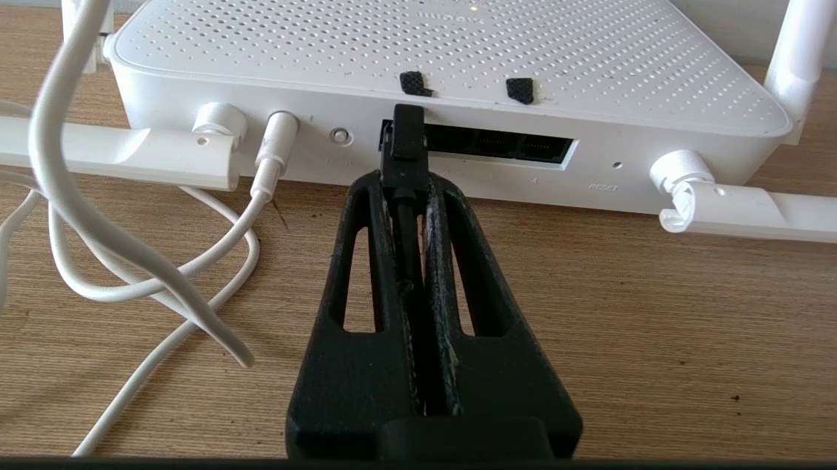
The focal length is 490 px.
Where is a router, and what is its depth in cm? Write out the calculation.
Pixel: (280, 27)
Endpoints: (106, 42), (787, 114)
Size in pixels = √((787 - 106)² + (114 - 42)²) = 685 px
True size ≈ 20.3 cm
Depth = focal length · true size / size in pixels = 490 · 20.3 / 685 = 14.5 cm
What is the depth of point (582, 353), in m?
0.133
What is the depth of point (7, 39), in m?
0.219
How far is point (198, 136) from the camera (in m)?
0.128
